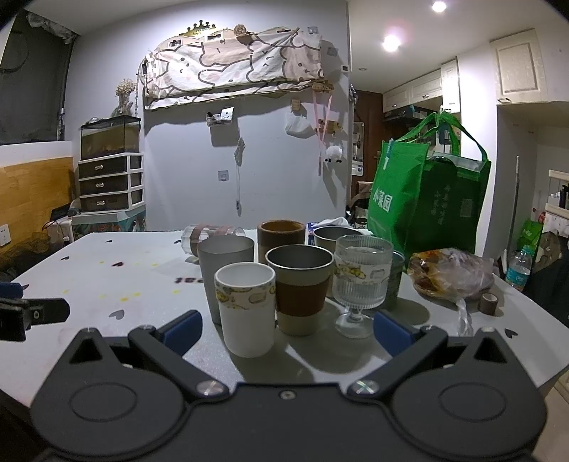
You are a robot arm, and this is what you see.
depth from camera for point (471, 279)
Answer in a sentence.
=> Along the camera's viewing axis, point (471, 279) is 37cm out.
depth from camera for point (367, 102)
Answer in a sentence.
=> Along the camera's viewing axis, point (367, 102) is 304cm out.
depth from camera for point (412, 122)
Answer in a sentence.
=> Along the camera's viewing axis, point (412, 122) is 272cm out.
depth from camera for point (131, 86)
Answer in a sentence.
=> Along the camera's viewing axis, point (131, 86) is 102cm out.
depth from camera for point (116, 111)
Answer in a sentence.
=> Along the camera's viewing axis, point (116, 111) is 110cm out.
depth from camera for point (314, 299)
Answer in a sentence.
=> Along the camera's viewing axis, point (314, 299) is 31cm out.
